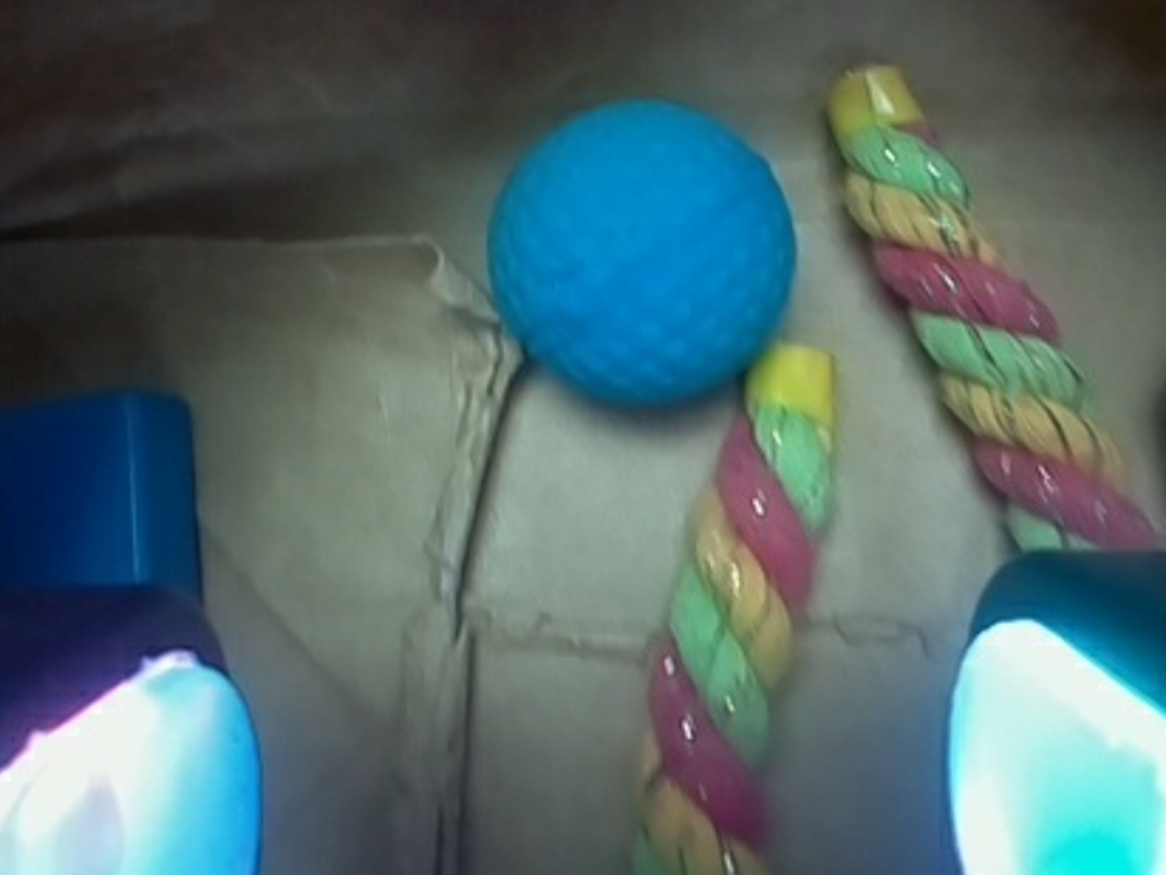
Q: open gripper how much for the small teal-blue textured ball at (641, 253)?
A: Somewhere near 3.8 cm.
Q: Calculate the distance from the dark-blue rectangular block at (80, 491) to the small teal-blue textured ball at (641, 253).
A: I get 8.6 cm.
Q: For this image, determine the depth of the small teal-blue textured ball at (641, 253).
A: Around 11.0 cm.
